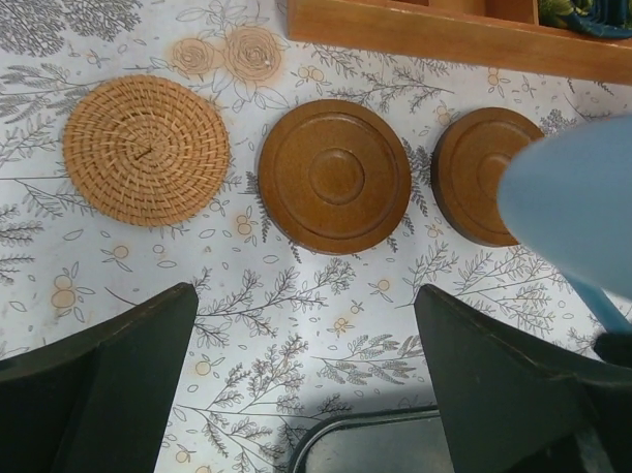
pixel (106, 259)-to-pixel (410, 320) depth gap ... 4 cm.
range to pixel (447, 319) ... 12 cm.
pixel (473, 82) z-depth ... 33 cm.
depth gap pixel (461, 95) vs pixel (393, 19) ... 5 cm.
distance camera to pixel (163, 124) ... 26 cm.
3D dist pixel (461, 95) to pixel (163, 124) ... 23 cm.
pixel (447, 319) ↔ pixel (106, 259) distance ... 21 cm.
